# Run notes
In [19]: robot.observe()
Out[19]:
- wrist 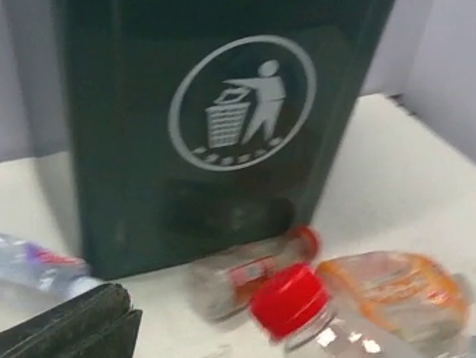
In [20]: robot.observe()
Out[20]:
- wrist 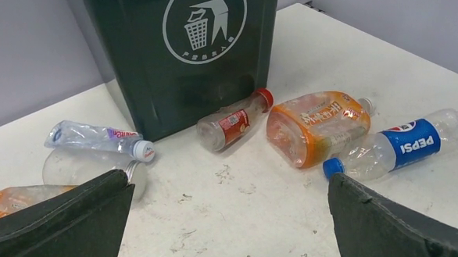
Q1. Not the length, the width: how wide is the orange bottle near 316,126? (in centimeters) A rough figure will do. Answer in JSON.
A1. {"estimate_cm": 16}

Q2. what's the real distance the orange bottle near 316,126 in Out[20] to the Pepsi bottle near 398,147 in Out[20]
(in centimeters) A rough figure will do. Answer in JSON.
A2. {"estimate_cm": 12}

